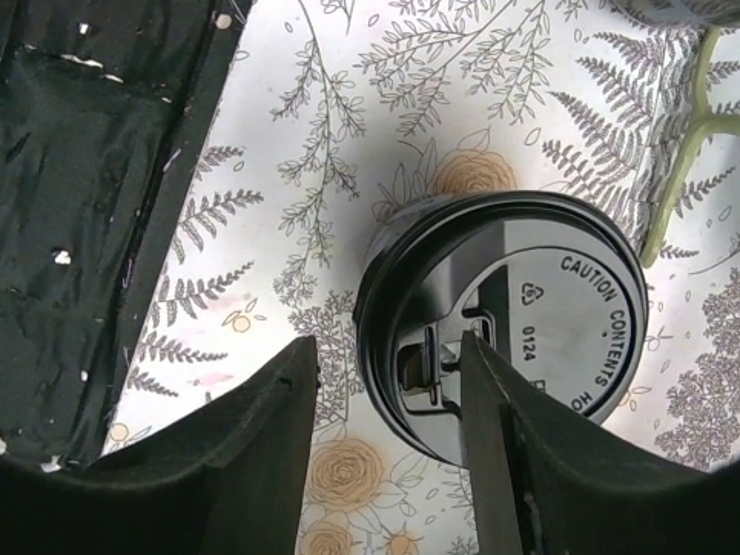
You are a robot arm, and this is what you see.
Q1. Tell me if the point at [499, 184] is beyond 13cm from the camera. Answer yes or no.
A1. yes

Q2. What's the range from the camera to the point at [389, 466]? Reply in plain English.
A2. Depth: 29.5cm.

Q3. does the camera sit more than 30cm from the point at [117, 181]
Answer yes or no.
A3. no

